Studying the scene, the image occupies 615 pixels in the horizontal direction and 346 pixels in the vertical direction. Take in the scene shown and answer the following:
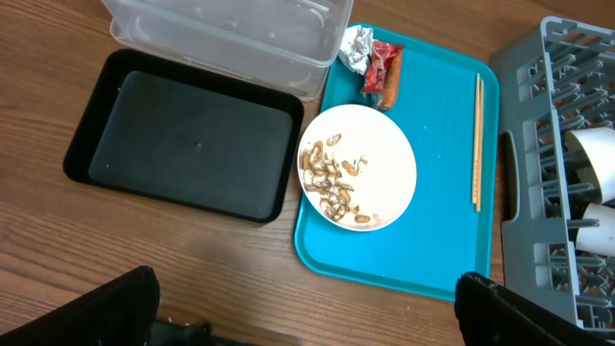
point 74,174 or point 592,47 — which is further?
point 592,47

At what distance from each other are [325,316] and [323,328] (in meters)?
0.015

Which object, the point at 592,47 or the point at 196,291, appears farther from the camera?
the point at 592,47

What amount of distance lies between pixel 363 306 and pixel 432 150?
26.7cm

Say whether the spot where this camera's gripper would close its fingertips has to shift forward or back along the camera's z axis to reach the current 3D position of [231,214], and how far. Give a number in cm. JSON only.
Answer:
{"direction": "forward", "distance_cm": 32.7}

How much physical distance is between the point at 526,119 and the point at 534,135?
0.035m

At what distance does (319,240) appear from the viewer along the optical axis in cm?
44.4

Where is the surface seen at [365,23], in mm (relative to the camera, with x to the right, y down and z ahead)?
(97, -255, 527)

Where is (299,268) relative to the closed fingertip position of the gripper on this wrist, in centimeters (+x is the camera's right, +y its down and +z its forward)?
(-1.2, 9.7, 33.6)

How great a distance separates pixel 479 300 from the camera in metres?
0.084

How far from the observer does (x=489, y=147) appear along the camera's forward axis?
1.729ft

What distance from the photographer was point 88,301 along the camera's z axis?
0.069 meters

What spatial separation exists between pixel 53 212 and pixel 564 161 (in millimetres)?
708

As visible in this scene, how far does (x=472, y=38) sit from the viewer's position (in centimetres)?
58.2

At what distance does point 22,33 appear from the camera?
43.0 centimetres

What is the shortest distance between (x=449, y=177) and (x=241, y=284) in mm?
359

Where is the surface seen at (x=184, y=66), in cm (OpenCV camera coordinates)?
(-17.6, -15.3, 44.2)

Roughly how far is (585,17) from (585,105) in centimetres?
28.1

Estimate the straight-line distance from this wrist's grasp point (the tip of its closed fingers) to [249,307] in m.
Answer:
0.352

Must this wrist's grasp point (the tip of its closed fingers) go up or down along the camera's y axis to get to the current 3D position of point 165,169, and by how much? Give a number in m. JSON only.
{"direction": "up", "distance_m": 0.040}

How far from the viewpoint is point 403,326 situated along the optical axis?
0.441 metres

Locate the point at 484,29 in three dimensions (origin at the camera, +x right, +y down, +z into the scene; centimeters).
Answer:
(33.8, -27.8, 59.3)

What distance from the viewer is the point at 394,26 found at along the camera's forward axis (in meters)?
0.553

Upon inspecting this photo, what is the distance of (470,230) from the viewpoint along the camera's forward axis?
493 mm
